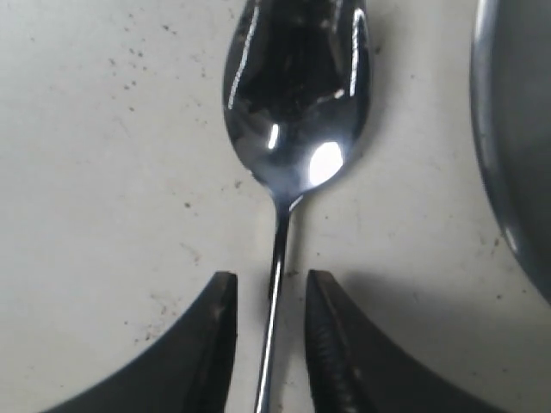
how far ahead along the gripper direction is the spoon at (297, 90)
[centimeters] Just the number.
0.8
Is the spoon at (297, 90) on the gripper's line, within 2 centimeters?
no
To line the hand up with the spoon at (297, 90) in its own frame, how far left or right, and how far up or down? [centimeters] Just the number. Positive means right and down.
[0.7, -5.8]
